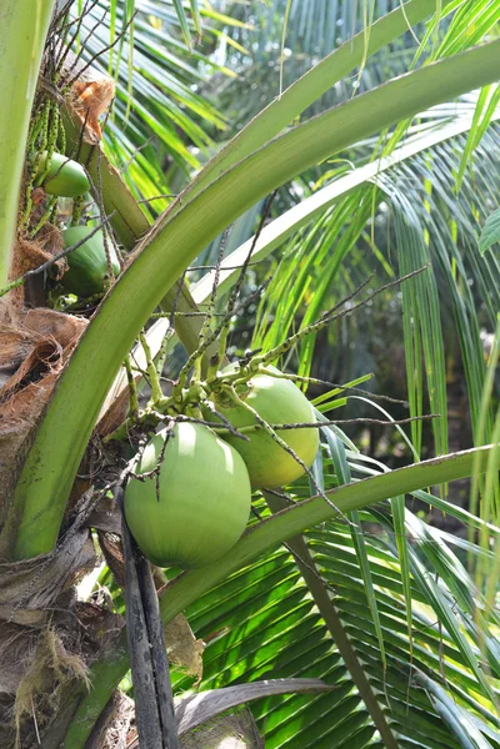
please estimate depth for the green coconut at (189, 498)
A: 1.19 m
B: 0.79 m
C: 0.53 m
D: 1.78 m
-> D
Compute the depth of the young coconut bunch at (216, 442) in camera coordinates.
A: 0.51 m
B: 0.97 m
C: 1.83 m
-> C
the spot at (0, 31) further than 4 m from cam
A: No
B: Yes
-> A
Along the viewing direction, how far away is the spot at (103, 461)?
A: 2.07 m
B: 1.01 m
-> A
I'd like to know the distance between the green coconut at (189, 498) and the young coconut bunch at (216, 442).
A: 0.10 m
B: 0.15 m
-> A
the depth at the spot at (143, 267)?
A: 0.86 m
B: 0.40 m
C: 3.93 m
D: 1.83 m
-> D
I'd like the distance from the camera to the spot at (9, 106).
A: 3.57 m
B: 1.06 m
C: 1.94 m
-> C
